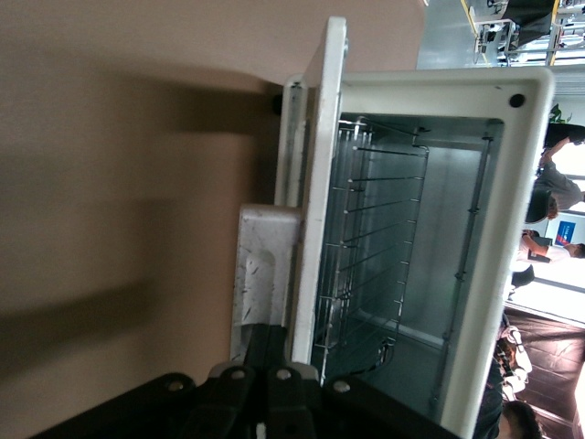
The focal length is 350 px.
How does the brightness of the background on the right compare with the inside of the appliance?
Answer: Parts of the background on the right are very bright and washed out, while the inside of the appliance is dim and shadowed.
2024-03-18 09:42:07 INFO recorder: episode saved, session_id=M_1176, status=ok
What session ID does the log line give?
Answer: The session ID in the log line is M_1176.
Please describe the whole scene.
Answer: A white box-like appliance with its door open stands on a plain brown surface, and the view is turned on its side. Wire racks can be seen inside it, and dark gripper parts reach in from the bottom edge. On the right, several people are in a bright room in the background.
Which is nearer to us in this shot, the spot at <146, 346> or the door at <315, 183>? Tell me briefly.
Answer: The door at <315, 183>, by the look of it.
Quick one: the spot at <492, 424> or the spot at <265, 274>, which is farther out from the camera? Tell me briefly.
Answer: Farther: the spot at <492, 424>
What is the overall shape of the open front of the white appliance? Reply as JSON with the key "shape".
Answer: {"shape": "rectangular"}
how far away is the door at <315, 183> from the spot at <265, 274>
A rough figure will do. Tell me briefly.
Answer: Around 51 mm, point to point.
